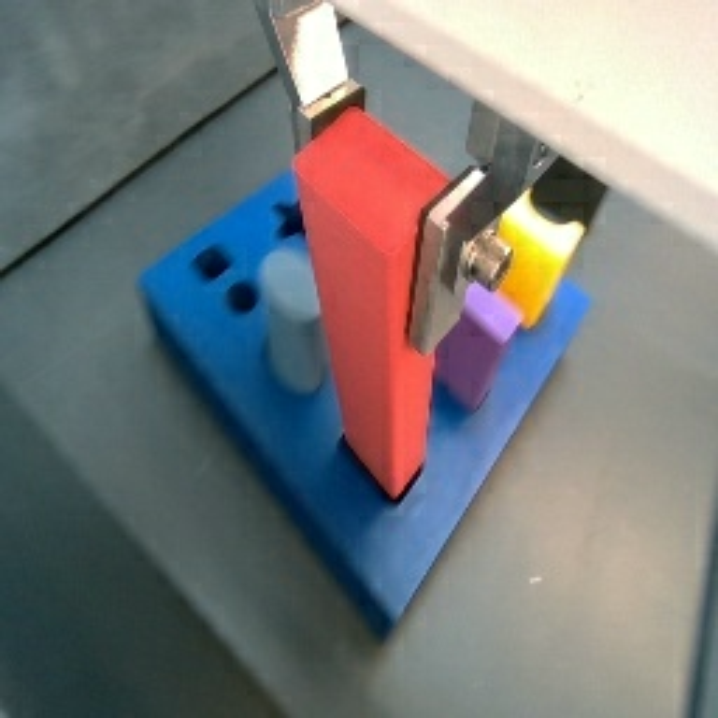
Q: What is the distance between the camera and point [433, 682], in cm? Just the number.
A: 24
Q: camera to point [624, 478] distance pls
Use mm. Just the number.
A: 309
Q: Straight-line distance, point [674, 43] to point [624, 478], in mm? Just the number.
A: 301
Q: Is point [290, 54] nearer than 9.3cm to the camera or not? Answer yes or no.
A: no
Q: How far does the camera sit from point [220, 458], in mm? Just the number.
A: 289
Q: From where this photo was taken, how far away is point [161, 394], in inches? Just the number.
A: 12
